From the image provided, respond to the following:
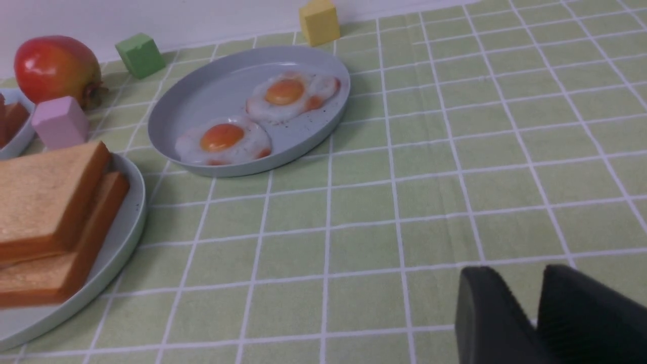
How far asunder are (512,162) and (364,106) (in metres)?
0.14

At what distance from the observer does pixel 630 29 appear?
42.0 cm

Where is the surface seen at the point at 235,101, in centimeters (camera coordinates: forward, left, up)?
(44.7, 9.6, 8.7)

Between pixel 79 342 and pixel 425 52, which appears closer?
pixel 79 342

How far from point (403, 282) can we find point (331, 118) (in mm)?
178

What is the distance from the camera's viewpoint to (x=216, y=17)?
0.54 metres

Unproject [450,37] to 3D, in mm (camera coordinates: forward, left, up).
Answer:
(467, -119, 155)

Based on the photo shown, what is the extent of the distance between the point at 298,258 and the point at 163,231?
11.1 centimetres

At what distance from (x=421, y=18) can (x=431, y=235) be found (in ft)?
1.01

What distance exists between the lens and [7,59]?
582mm

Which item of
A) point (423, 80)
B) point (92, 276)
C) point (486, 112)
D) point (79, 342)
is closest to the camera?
point (79, 342)

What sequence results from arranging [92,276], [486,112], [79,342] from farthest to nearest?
1. [486,112]
2. [92,276]
3. [79,342]

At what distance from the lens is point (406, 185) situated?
1.079 feet

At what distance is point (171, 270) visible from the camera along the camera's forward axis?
0.31m

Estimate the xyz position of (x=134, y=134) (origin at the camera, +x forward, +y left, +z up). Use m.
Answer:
(0.440, 0.190, 0.053)

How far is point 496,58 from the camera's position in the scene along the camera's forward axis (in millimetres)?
425

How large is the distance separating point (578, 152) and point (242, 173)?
0.805 ft

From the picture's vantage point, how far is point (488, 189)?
31.2 cm

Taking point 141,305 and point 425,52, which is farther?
point 425,52

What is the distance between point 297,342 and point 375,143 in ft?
0.57

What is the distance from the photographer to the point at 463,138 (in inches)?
13.92

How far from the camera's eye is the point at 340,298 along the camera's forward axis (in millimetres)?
272

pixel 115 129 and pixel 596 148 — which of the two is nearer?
pixel 596 148
